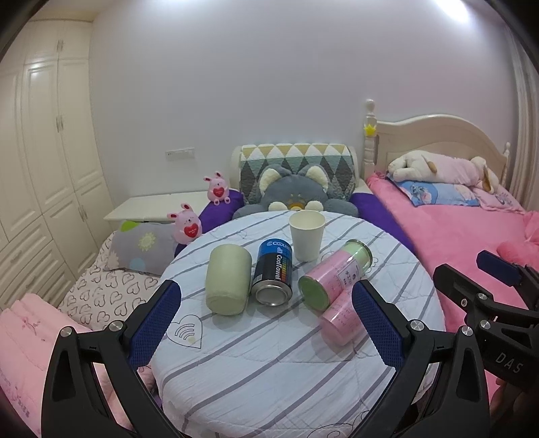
Question: Tell me how wide the blue-labelled cylindrical can is.
Answer: My estimate is 5.9 cm.

Question: Tell me how wide the white paper cup at (307, 224) is.
Answer: My estimate is 5.8 cm.

Question: Need the white paper cup at (307, 224)'s length.
Answer: I'd guess 10.2 cm.

Question: How far does the white paper cup at (307, 224) sit from the blue-labelled cylindrical can at (272, 282)?
Answer: ~14.9 cm

Question: depth of the blue-labelled cylindrical can
Answer: 29.7 cm or so.

Question: How far away does the pink cup at (341, 324) sit from the point where this was shot?
Answer: Maybe 22.5 cm.

